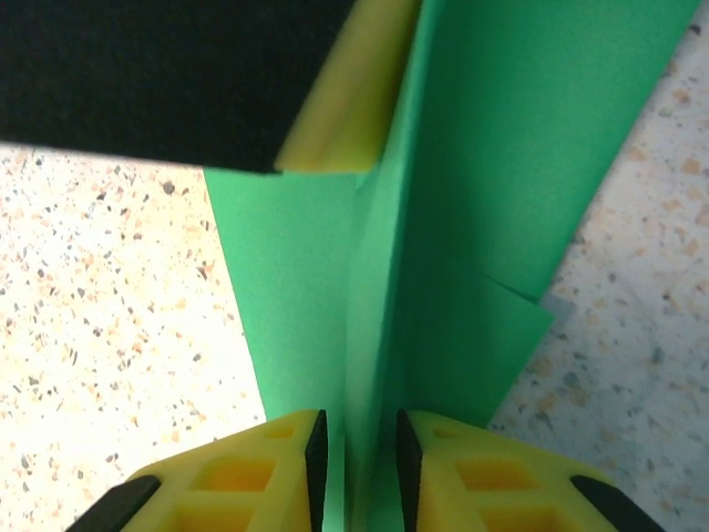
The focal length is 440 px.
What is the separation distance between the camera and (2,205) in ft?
0.43

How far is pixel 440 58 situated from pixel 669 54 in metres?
0.04

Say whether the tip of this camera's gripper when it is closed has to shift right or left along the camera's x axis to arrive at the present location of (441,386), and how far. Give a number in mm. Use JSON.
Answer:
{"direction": "right", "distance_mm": 17}

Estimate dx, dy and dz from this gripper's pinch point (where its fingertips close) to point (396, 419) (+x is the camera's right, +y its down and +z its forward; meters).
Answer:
(0.007, -0.002, 0.003)

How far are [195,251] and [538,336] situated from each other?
0.08m

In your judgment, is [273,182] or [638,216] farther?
[273,182]

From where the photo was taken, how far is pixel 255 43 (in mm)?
40

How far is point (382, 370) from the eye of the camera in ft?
0.29

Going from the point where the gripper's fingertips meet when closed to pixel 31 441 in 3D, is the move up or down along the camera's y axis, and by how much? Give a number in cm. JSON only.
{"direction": "down", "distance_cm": 1.8}

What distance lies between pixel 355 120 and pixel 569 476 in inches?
2.29

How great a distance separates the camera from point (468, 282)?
90 mm

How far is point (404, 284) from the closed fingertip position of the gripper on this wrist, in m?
0.03

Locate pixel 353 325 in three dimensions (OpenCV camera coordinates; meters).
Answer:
(0.000, 0.012, 0.097)

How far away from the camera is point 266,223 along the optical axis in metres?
0.10

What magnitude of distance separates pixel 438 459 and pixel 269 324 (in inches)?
2.10

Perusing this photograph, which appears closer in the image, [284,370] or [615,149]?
[615,149]

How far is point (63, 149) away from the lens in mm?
34

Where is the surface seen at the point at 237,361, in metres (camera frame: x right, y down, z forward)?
(-0.030, 0.023, 0.109)

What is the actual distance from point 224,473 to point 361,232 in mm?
53

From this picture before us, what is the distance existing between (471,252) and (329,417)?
0.165 ft

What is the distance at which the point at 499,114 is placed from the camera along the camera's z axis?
0.09m

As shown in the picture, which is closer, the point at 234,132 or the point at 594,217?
the point at 234,132

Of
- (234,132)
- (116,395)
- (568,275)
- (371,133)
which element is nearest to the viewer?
(234,132)

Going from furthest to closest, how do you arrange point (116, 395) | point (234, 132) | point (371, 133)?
point (116, 395) → point (371, 133) → point (234, 132)

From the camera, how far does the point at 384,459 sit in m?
0.10

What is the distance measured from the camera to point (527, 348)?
3.43 inches

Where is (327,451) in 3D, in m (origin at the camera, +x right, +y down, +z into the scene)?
(-0.006, 0.040, 0.094)
